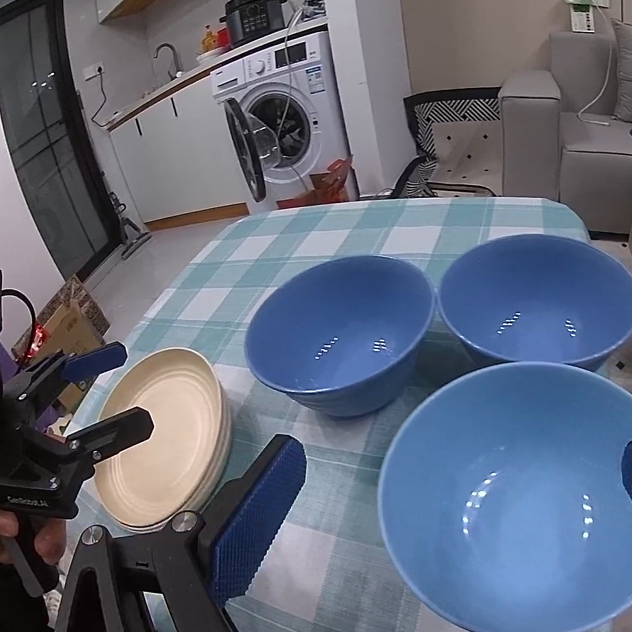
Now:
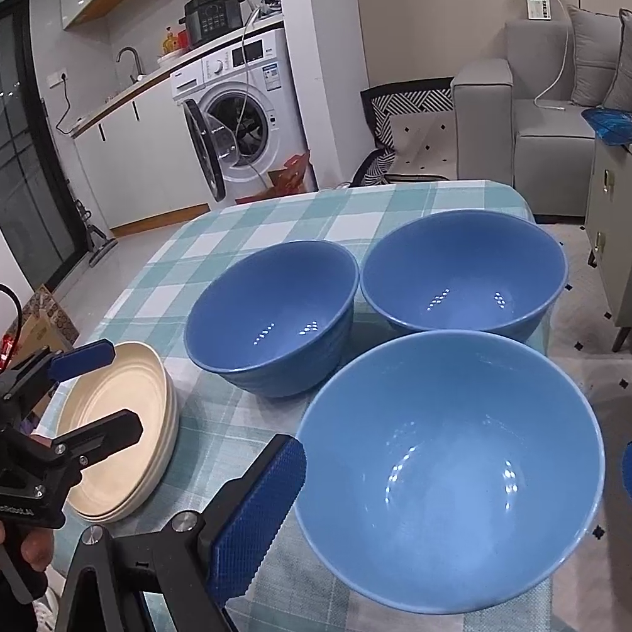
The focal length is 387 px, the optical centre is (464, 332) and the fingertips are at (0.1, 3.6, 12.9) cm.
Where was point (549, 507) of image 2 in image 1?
[624, 542]
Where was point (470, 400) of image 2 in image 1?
[550, 433]
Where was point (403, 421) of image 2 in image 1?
[484, 449]
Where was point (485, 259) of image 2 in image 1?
[555, 285]
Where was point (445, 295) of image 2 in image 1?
[516, 318]
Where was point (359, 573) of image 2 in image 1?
[440, 597]
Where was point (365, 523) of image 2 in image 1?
[444, 548]
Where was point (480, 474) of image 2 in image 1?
[557, 504]
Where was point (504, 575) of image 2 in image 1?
[578, 606]
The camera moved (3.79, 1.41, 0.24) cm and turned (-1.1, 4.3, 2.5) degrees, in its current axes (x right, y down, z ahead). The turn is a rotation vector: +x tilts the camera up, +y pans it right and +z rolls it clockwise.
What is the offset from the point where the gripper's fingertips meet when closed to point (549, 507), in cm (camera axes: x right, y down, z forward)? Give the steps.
Match in image 1: (624, 542)
Lens distortion: too large to triangulate
Estimated depth ≈ 19.5 cm
Right of the camera ≈ 4.7 cm
Down from the camera ≈ 9.7 cm
Offset = (right, down, depth) - fingertips = (4.7, 9.7, 19.5) - (0.1, 3.6, 12.9) = (4.6, 6.1, 6.6) cm
Would the fingertips close on that exact spot? no
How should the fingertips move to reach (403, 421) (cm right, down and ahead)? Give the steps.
Match in image 1: (484, 449)
Lens distortion: small
Corrected for the turn = (484, 449) rotated by (1.1, -4.3, -2.5) degrees = (460, 440)
Parallax in x = 460 - 403 = 57 px
Pixels from centre = 460 - 464 = -4 px
Depth = (focal length · move right - pixels from centre · move ahead) / parallax = (387 · 3.79 - (-4) · 0.24) / 57 = (1466.73 - (-0.96)) / 57 = 1467.69 / 57 = 25.7 cm
Right of the camera ≈ -4.2 cm
Down from the camera ≈ 6.1 cm
Offset = (right, down, depth) - fingertips = (-4.2, 6.1, 25.7) - (0.1, 3.6, 12.9) = (-4.3, 2.5, 12.8) cm
Would the fingertips close on that exact spot? no
